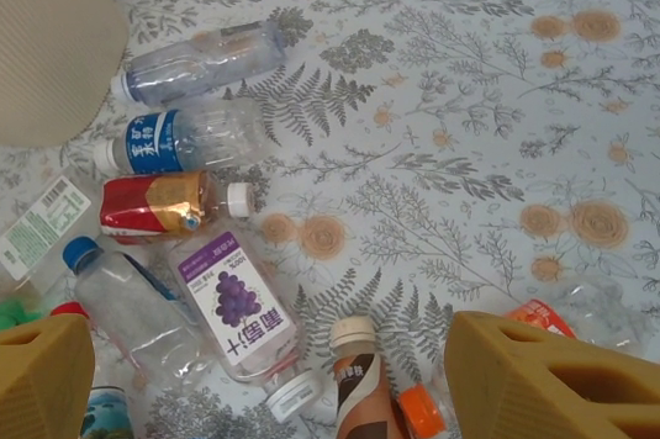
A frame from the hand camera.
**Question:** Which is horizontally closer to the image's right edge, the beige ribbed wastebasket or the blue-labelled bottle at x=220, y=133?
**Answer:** the blue-labelled bottle

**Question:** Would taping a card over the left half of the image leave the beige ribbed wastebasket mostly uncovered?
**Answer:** no

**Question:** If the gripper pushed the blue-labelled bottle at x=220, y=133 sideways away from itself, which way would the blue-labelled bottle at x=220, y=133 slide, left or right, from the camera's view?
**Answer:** left

